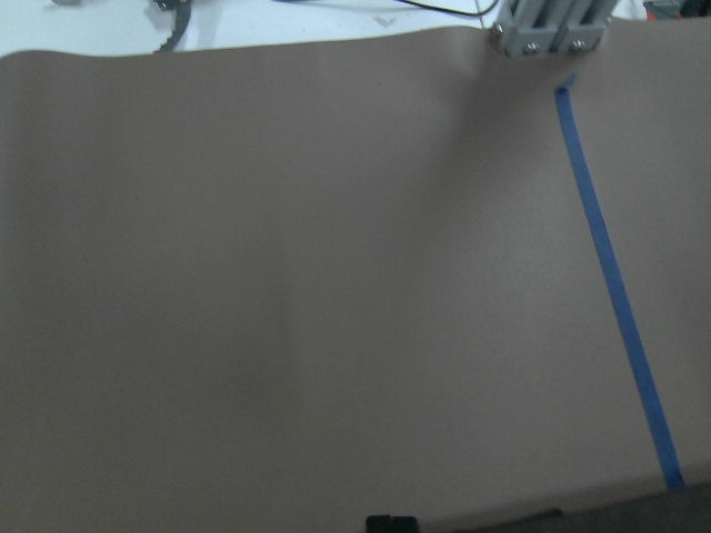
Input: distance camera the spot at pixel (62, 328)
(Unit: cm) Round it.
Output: 27 cm
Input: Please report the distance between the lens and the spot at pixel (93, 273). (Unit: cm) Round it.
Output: 28 cm
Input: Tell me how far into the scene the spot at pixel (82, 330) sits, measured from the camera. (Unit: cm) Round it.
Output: 27 cm
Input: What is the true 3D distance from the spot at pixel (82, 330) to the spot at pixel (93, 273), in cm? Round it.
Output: 3 cm
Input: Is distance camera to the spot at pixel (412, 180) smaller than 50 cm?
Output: yes
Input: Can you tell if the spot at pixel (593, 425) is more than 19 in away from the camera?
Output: no
